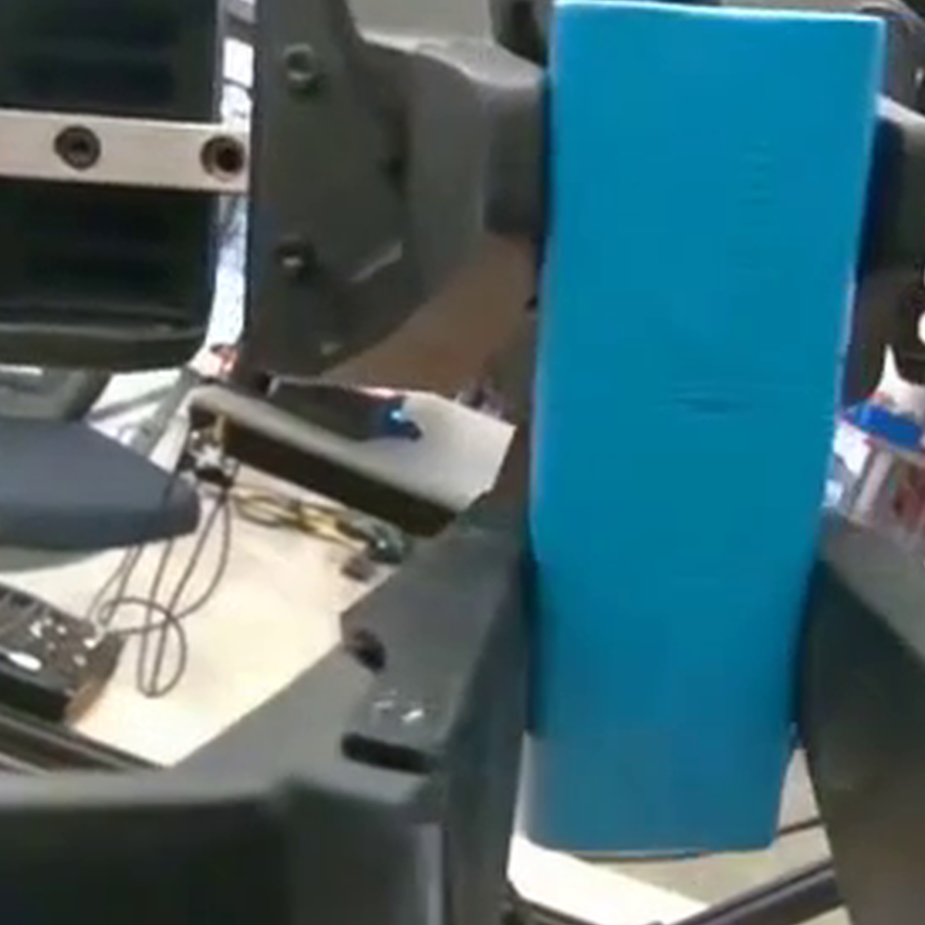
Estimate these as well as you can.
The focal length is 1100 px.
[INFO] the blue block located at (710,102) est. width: 23 millimetres
